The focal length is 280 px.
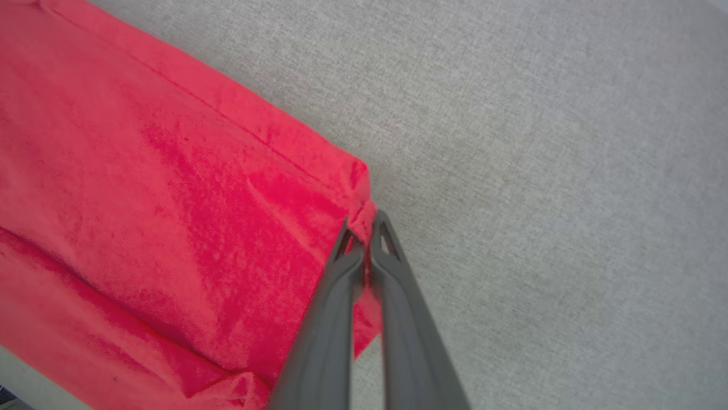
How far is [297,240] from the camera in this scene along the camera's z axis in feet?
0.50

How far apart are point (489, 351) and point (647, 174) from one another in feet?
0.48

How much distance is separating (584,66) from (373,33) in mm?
132

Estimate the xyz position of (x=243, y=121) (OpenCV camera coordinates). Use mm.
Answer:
(-66, -45, 153)

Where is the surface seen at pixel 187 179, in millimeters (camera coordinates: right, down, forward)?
(-97, -13, 154)

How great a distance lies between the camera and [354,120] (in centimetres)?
15.8

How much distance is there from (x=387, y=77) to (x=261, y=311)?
14.9 centimetres

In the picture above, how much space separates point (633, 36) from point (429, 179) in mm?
170

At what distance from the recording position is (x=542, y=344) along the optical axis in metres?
0.16

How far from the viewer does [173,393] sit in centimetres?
14.8

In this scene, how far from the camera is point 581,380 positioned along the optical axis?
0.16 metres

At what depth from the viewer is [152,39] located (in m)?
0.15

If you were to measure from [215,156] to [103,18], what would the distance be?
10.7 centimetres

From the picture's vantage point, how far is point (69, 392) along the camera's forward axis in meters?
0.15

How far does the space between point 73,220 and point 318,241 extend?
0.471 feet

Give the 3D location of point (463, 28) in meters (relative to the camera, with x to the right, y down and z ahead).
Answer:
(0.061, -0.104, 0.164)

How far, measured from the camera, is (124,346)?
0.14 meters

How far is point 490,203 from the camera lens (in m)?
0.16
